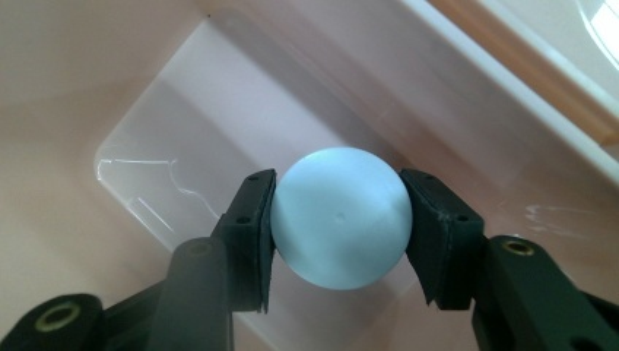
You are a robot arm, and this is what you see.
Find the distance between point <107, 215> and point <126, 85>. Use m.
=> 0.080 m.
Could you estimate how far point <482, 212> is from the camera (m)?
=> 0.182 m.
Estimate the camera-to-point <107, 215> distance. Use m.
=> 0.194 m.
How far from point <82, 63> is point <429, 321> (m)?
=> 0.237 m.
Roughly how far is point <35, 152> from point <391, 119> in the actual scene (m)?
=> 0.195 m.
